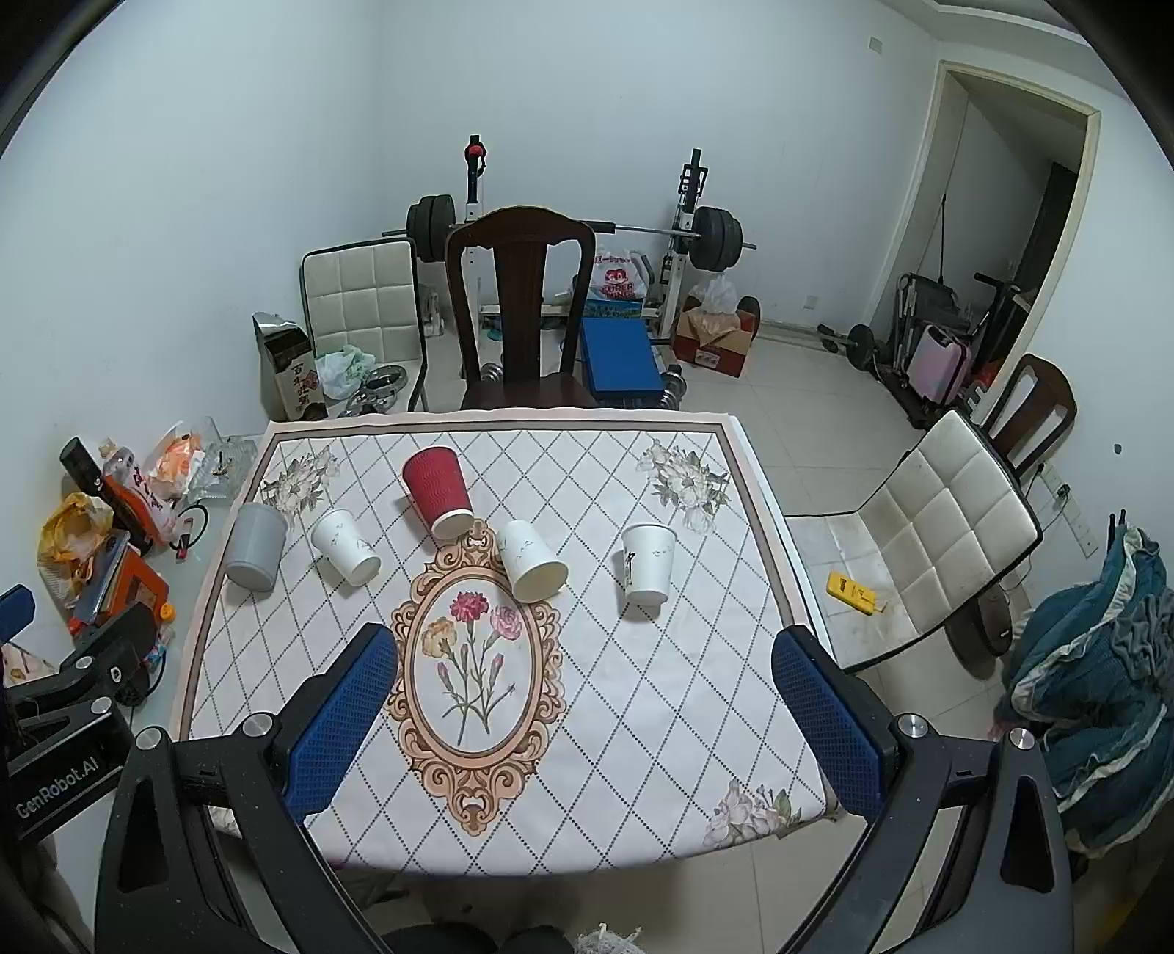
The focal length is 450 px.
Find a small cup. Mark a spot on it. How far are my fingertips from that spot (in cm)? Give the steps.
Where the fingertips would meet: at (587, 623), depth ≈ 12.9 cm
Small cup: at (536, 574), depth ≈ 52.7 cm
Forward = object depth − fingertip depth = 52.7 − 12.9 = 39.8 cm
Right of the fingertips ≈ -5.7 cm
Down from the fingertips ≈ 5.3 cm
Straight-line distance = √(forward² + right² + down²) = √(39.8² + (-5.7)² + 5.3²) = 40.6 cm
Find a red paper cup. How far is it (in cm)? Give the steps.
Location: (434, 478)
Edge pixels: (425, 449), (451, 538)
Size in the image = √((451 − 425)² + (538 − 449)²) = 93 px
Physical size ≈ 12.9 cm
Distance from the camera = focal length × physical size / size in the image = 450 × 12.9 / 93 = 62.4 cm
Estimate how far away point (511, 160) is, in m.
1.706
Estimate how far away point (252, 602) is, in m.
0.509
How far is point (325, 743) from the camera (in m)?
0.070
